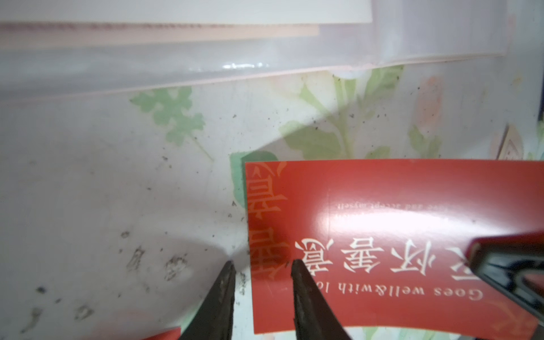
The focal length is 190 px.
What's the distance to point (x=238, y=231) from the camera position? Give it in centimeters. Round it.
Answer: 10 cm
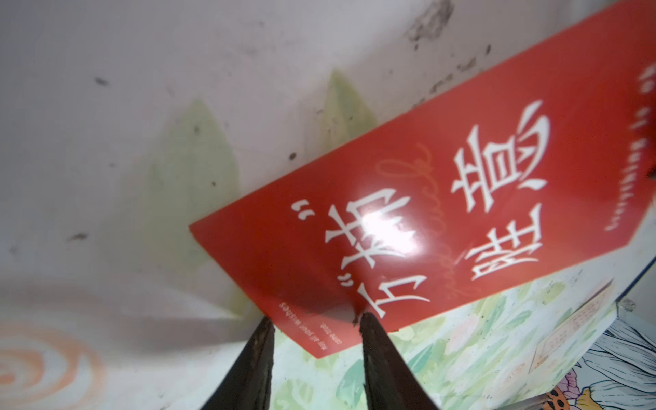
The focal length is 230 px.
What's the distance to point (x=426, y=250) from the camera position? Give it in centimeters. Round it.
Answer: 9 cm
